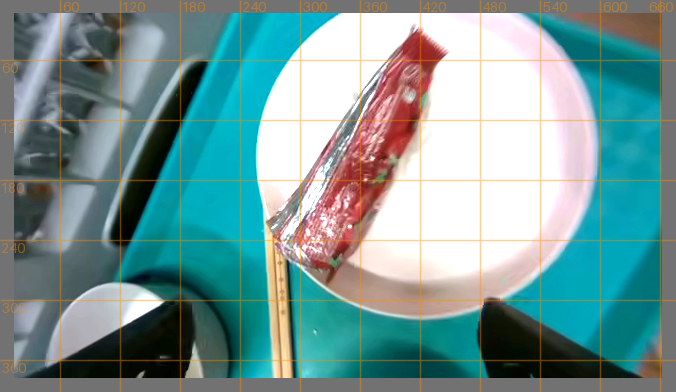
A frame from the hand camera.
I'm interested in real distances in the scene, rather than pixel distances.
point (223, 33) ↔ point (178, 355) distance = 0.21 m
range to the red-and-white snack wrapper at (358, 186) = 0.16 m
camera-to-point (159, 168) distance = 0.24 m
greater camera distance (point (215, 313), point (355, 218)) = point (215, 313)
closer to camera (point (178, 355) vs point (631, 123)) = point (178, 355)
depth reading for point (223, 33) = 0.23 m
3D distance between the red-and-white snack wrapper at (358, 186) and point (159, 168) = 0.16 m
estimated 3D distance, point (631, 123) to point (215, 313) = 0.29 m
